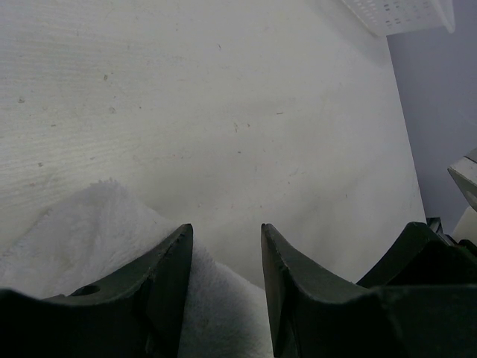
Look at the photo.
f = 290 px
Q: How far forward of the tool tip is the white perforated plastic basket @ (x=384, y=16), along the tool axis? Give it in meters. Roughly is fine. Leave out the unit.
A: 0.38
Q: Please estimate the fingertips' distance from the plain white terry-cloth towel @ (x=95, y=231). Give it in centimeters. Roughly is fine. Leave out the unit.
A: 7
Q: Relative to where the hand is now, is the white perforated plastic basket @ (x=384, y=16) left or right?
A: right
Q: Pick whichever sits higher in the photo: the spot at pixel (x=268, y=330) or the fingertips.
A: the fingertips
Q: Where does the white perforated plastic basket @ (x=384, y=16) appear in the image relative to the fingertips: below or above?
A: above
